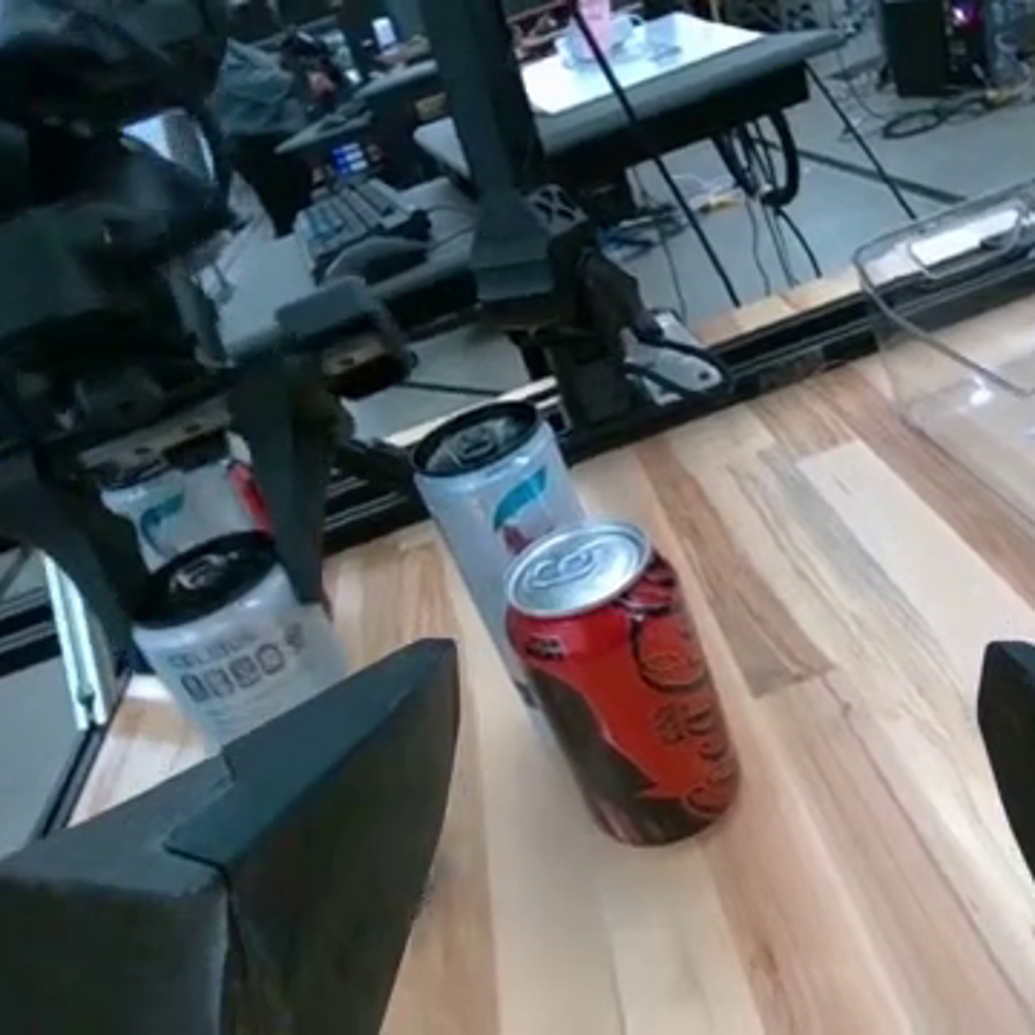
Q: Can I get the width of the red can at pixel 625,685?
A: Close to 5.9cm.
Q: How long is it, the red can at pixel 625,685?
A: Maybe 12.6cm.
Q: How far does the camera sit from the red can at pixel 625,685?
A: 32.3cm.
